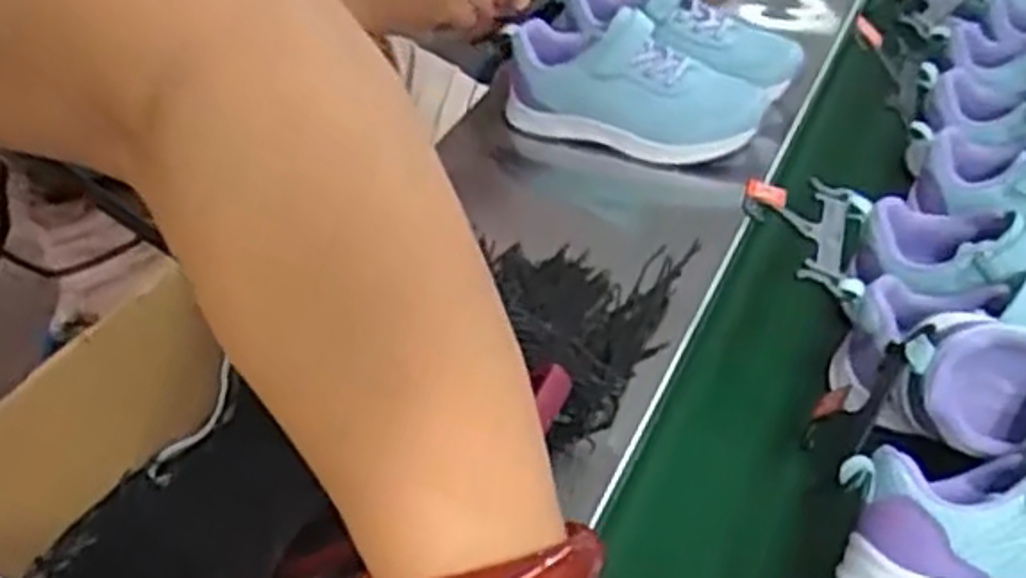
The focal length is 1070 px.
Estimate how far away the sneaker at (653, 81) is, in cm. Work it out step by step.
Edges: (510, 49), (768, 108)
Physical size across the line of sight ≈ 18.6 cm
Size in pixels = √((768 - 510)² + (108 - 49)²) = 265 px
Distance = focal length · physical size / size in pixels = 1070 · 18.6 / 265 = 75.1 cm
